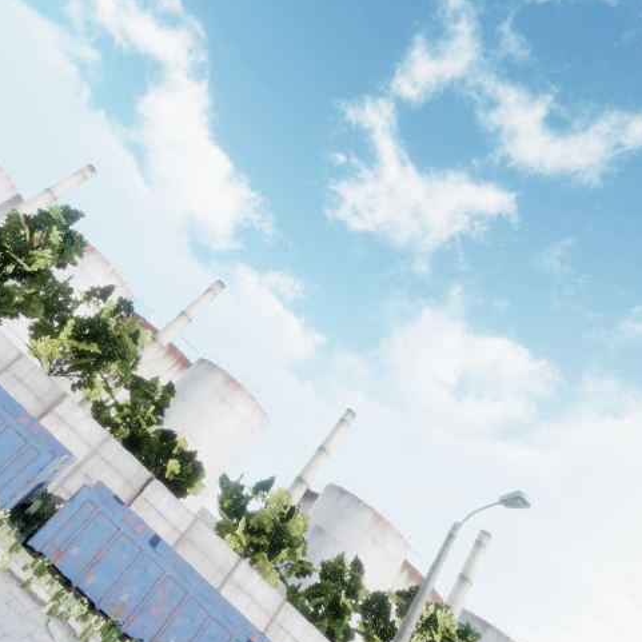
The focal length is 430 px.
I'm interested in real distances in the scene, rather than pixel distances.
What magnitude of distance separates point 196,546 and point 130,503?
3.76 meters

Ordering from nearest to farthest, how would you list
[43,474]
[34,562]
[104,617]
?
[34,562]
[104,617]
[43,474]

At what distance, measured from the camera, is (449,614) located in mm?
26721

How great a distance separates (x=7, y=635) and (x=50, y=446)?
988cm

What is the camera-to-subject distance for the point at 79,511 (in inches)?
532

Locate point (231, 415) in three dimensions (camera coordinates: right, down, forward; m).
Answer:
(-11.13, 11.40, 51.91)

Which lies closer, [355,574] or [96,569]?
[96,569]

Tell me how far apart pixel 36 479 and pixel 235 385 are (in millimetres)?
39282

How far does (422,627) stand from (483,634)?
1625 inches

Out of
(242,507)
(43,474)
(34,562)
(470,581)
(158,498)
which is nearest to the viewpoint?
(34,562)

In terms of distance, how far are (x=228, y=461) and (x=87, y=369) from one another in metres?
31.9

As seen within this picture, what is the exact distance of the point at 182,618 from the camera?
13.8 metres

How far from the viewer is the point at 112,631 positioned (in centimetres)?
1148

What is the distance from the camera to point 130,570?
44.5 feet

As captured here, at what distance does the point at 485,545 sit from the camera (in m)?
59.8

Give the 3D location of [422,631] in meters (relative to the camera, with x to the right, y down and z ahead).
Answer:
(5.42, 17.11, 25.16)

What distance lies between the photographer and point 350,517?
54812 millimetres

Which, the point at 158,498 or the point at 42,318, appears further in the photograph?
the point at 42,318

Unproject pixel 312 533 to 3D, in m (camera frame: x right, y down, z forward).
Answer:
(-1.35, 26.28, 54.94)

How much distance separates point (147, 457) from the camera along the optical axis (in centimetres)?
2479

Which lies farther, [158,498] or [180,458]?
[180,458]

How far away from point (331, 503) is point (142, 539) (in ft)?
153

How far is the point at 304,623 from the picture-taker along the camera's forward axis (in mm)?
21431
